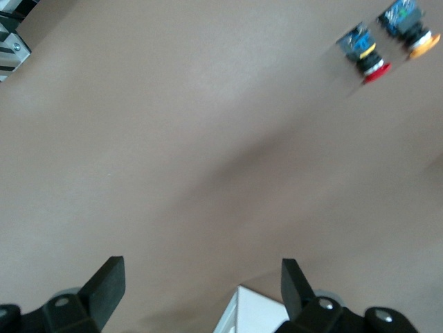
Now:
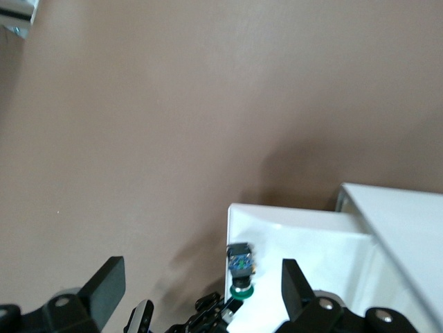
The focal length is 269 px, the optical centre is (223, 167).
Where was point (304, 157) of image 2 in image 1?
[214, 258]
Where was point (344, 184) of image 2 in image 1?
[239, 287]
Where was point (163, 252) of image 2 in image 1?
hidden
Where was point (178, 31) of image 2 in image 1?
[143, 131]
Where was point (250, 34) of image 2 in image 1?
[200, 156]
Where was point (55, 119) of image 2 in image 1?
[5, 153]
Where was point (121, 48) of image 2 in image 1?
[90, 123]
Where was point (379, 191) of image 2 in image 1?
[261, 303]
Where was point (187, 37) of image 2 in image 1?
[149, 139]
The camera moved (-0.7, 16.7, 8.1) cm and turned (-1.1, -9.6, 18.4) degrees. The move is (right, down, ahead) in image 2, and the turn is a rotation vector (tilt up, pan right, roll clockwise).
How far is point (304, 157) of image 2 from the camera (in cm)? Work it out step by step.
Match in image 1: (214, 258)
Lens distortion: small
Corrected for the turn = (214, 258) rotated by (1.1, 9.6, -18.4) degrees = (287, 245)
Parallax in y = 245 − 157 = 88 px
Pixels from centre = 245 − 167 = 78 px
Depth = (focal length × move down − pixels from centre × move ahead) ÷ parallax = (269 × 16.7 − 78 × 8.1) ÷ 88 = (4492.3 − 631.8) ÷ 88 = 3860.5 ÷ 88 = 43.9 cm
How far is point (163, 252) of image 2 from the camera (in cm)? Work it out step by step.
Match in image 1: hidden, so can't triangulate
Depth by eye ≈ 54.4 cm
